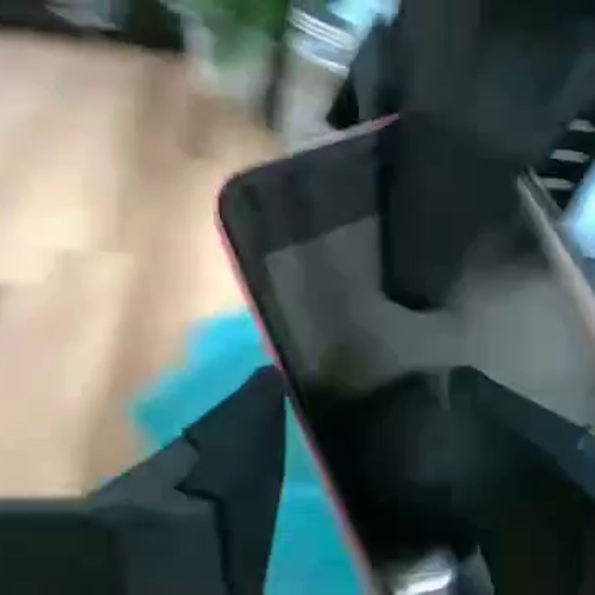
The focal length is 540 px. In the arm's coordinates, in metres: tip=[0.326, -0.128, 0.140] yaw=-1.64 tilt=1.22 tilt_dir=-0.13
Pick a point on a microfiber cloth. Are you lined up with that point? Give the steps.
Microfiber cloth: at (309, 567)
Going straight down, the gripper lands: below the image
Error right in the image ≈ 0.004 m
Error up in the image ≈ 0.020 m
Image right, in the arm's axes = (cos(yaw), sin(yaw)) = (cos(-1.64), sin(-1.64)) = (-0.069, -0.998)
Image up, in the arm's axes = (-sin(yaw), cos(yaw)) = (0.998, -0.069)
Move = error right × image right + error up × image up = 0.004 × (-0.069, -0.998) + 0.020 × (0.998, -0.069) = (0.020, -0.005) m
Goal = tip + move = (0.326, -0.128) + (0.020, -0.005) = (0.346, -0.133) m
Length of the move = √(0.020² + (-0.005)²) = 0.021 m
Lined up (within 0.02 m)? 0.021 ≥ 0.02, so no
